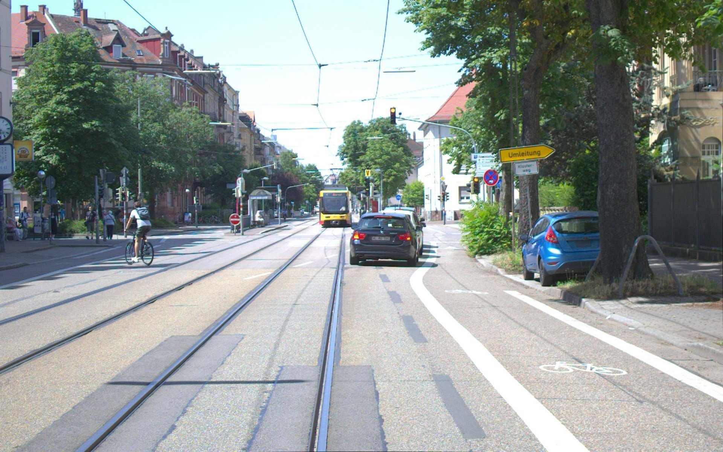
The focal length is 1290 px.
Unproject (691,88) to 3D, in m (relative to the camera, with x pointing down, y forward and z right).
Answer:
(-4.88, 47.59, 12.27)

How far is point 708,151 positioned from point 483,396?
4094 cm

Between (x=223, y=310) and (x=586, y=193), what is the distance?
27.8 meters

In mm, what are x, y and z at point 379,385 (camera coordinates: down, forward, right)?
(1389, 11025, 176)

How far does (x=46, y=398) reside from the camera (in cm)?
1037

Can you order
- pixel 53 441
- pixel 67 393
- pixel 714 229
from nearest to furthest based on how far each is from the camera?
pixel 53 441
pixel 67 393
pixel 714 229

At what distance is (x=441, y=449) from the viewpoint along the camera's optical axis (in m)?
8.04

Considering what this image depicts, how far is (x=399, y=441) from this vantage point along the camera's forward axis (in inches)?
328

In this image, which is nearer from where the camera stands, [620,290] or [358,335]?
[358,335]

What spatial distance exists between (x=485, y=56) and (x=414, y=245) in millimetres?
9334

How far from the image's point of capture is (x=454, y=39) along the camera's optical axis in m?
40.7

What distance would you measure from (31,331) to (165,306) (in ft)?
13.0

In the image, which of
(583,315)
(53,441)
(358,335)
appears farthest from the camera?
(583,315)

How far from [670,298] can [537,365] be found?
8.29m

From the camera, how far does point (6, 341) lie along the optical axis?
1515 centimetres

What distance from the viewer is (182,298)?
863 inches

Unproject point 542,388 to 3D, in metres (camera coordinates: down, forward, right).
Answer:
(1.40, 10.88, 1.54)

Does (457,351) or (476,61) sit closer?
(457,351)

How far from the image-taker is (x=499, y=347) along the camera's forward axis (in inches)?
555

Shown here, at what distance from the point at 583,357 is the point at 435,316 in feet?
15.5

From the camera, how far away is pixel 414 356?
43.0 feet

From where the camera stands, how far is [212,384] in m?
11.1

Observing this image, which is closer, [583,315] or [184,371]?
[184,371]
